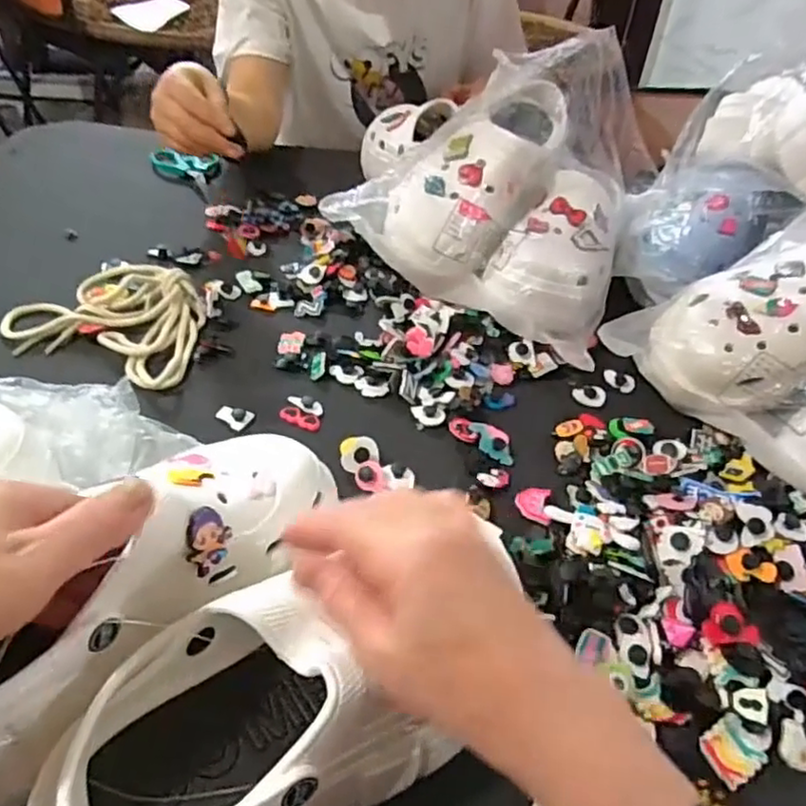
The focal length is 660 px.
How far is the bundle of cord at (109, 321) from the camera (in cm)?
58.3
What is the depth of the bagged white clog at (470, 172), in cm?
65.8
